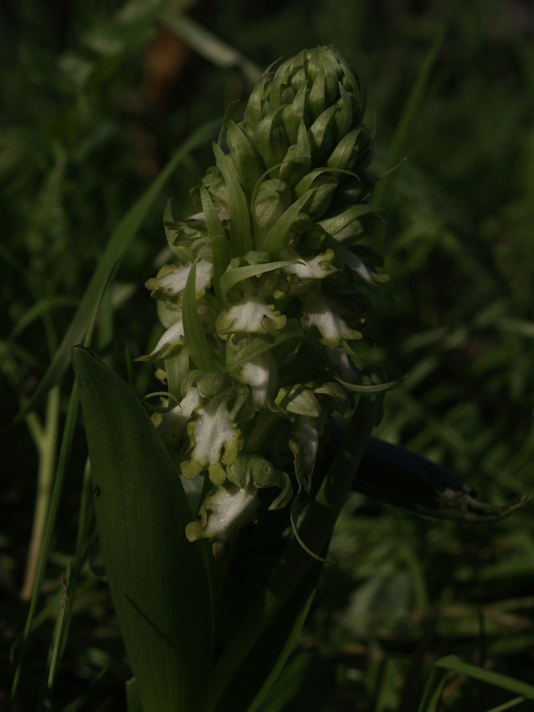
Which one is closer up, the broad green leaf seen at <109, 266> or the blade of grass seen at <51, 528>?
The blade of grass.
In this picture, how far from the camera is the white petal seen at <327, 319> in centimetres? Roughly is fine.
22 cm.
